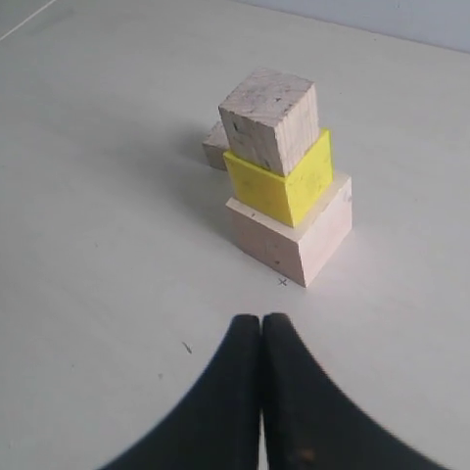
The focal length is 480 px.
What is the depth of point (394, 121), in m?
0.557
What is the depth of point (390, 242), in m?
0.466
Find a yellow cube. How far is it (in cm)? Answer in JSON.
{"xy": [283, 198], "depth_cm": 37.0}
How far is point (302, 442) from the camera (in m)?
0.067
